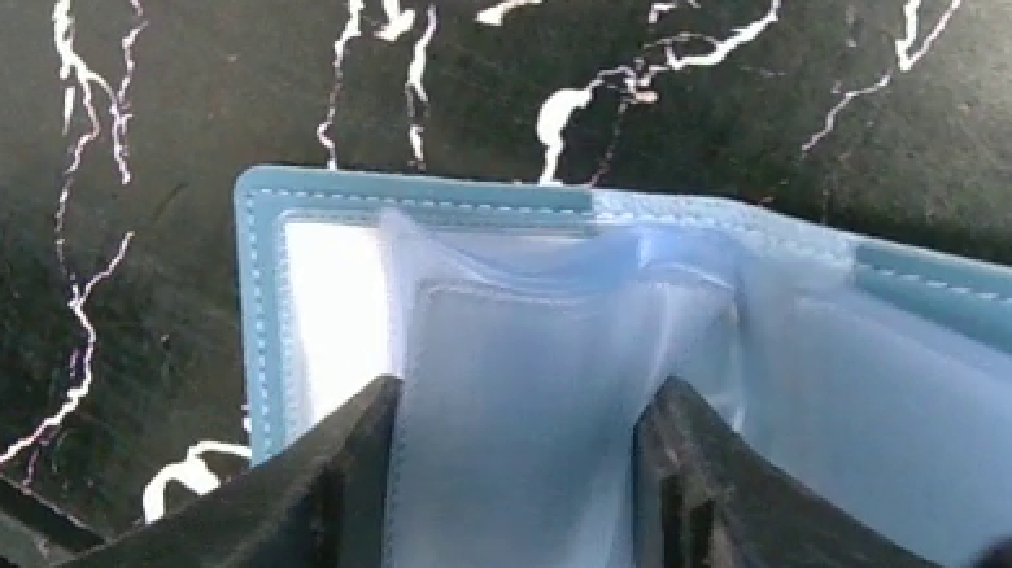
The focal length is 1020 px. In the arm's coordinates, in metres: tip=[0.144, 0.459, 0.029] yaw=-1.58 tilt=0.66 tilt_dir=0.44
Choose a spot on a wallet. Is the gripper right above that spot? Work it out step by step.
Wallet: pixel (969, 405)
Where the gripper would land: (520, 394)
Offset right in the picture ≈ 0.062 m
Offset up in the picture ≈ 0.006 m
Picture right, in the arm's axes = (cos(yaw), sin(yaw)) = (cos(-1.58), sin(-1.58)) = (-0.009, -1.000)
Picture up, in the arm's axes = (-sin(yaw), cos(yaw)) = (1.000, -0.009)
Move = offset right · picture right + offset up · picture up = 0.062 · (-0.009, -1.000) + 0.006 · (1.000, -0.009) = (0.005, -0.062) m
New position = tip + move = (0.144, 0.459) + (0.005, -0.062) = (0.149, 0.397) m
Distance to move = √(0.005² + (-0.062)²) = 0.062 m
Lined up (within 0.02 m)? 0.062 ≥ 0.02, so no
